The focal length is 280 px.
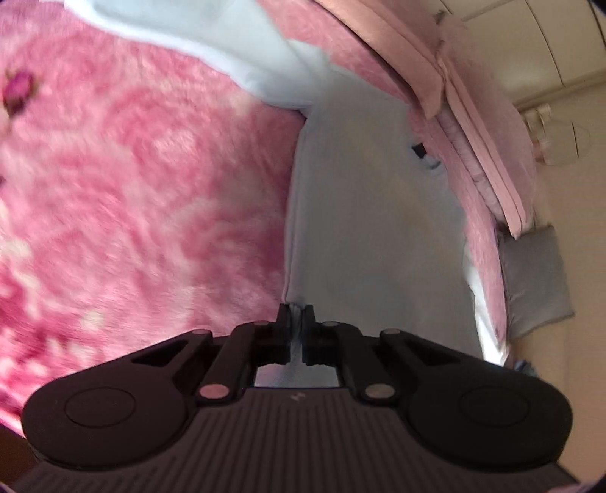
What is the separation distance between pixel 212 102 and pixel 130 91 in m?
0.074

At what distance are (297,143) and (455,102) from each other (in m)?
0.575

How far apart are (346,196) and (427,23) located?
1.705 feet

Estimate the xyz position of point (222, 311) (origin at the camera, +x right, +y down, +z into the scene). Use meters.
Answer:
(-0.050, 0.046, 0.180)

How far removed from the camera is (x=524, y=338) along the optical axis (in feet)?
2.508

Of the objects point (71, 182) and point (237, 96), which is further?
point (237, 96)

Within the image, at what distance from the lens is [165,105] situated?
184 millimetres

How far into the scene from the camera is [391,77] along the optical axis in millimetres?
502

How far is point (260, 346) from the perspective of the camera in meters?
0.095

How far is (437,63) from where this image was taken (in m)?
0.472

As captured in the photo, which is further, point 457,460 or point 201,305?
point 201,305

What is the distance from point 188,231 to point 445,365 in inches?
6.50

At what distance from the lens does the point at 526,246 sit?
32.42 inches

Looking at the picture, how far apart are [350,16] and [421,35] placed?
15.5cm

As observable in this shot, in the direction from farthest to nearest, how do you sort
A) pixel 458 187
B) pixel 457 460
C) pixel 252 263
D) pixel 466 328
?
pixel 458 187
pixel 466 328
pixel 252 263
pixel 457 460

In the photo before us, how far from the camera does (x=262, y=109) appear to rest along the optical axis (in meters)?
0.252

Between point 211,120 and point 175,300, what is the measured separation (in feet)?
0.476

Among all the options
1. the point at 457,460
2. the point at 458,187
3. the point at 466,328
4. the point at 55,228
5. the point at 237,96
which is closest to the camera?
the point at 457,460

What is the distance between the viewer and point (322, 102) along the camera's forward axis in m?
0.305

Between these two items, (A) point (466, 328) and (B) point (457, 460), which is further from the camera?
(A) point (466, 328)

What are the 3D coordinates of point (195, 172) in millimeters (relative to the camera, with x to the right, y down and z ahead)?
(-74, -51, 190)

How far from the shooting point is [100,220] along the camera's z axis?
0.140 meters

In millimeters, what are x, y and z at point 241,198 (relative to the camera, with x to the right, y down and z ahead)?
(-42, -35, 211)
